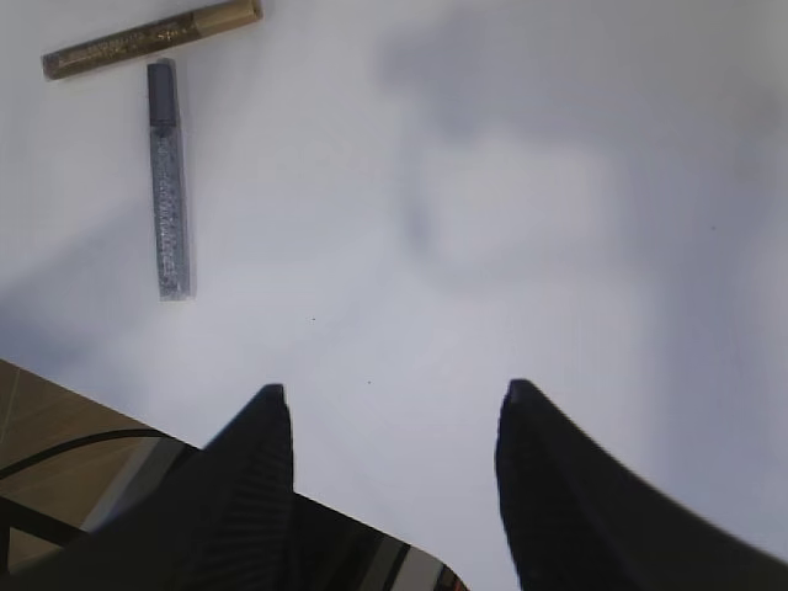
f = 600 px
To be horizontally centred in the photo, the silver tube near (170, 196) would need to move right.
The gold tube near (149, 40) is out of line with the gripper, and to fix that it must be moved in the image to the right.
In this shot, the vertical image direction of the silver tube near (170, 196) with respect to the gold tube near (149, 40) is down.
